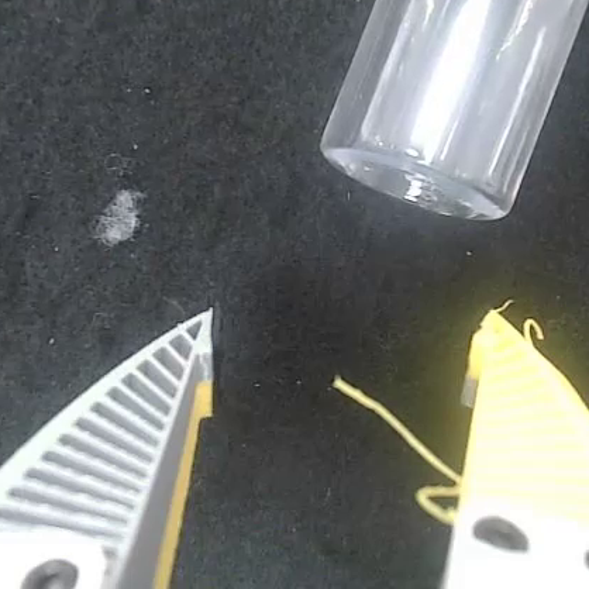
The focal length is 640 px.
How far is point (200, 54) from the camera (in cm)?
15.3
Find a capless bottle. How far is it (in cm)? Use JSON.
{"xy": [461, 69], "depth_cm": 12.4}
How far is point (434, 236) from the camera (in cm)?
16.0
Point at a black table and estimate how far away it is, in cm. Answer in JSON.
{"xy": [27, 81], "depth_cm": 14.7}
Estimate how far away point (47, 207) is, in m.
0.147
